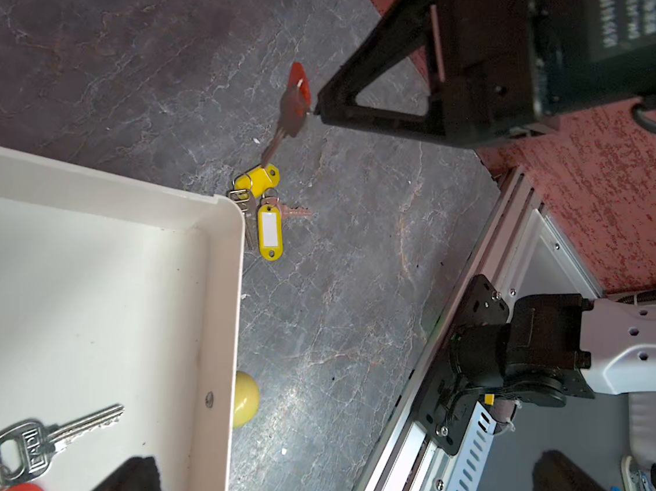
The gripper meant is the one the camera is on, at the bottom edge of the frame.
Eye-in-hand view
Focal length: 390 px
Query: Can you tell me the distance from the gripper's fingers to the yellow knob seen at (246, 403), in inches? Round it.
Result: 5 inches
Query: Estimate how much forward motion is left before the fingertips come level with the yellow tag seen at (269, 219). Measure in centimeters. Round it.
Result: 27 centimeters
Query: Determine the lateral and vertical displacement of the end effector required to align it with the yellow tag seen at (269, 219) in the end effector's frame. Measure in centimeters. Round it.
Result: left by 7 centimeters and down by 5 centimeters
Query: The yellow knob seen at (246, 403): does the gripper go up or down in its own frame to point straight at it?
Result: down
